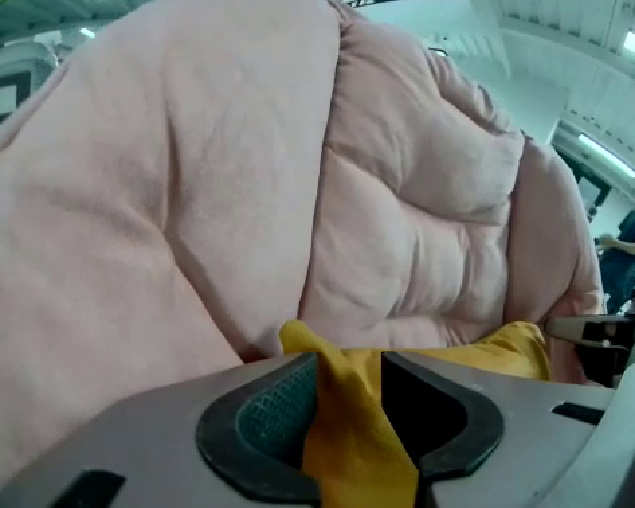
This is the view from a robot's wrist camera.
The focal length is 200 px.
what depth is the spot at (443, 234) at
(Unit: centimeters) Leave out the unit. 23.7
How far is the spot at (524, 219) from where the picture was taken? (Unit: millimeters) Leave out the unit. 241
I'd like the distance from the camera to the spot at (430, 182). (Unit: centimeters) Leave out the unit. 20.8
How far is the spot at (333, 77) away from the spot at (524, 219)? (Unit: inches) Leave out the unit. 14.4
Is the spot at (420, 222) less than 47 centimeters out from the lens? Yes
